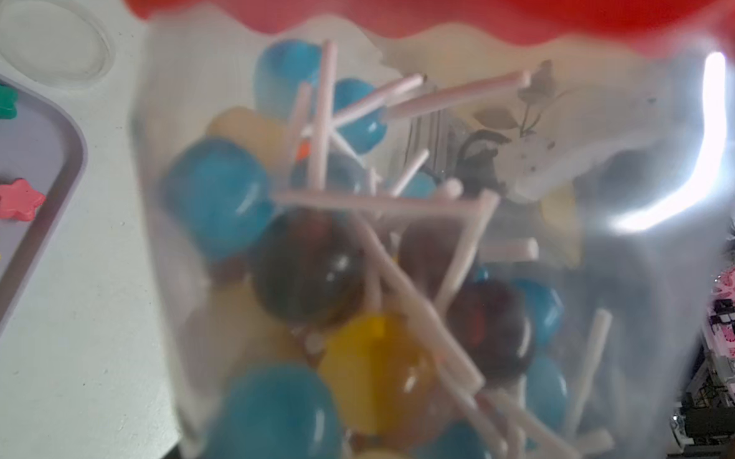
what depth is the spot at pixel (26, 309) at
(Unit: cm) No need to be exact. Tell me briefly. About 26 cm from the camera.
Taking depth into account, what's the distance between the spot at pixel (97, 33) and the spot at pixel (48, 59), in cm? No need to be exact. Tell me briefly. Best guess: 4 cm.
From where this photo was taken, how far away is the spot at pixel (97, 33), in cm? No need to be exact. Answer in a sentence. The camera is 32 cm from the spot at pixel (97, 33).
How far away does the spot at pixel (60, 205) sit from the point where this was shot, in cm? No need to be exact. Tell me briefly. About 27 cm.
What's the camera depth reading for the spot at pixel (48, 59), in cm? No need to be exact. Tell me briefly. Looks like 30 cm.
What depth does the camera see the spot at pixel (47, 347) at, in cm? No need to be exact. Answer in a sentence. I'd say 26 cm.
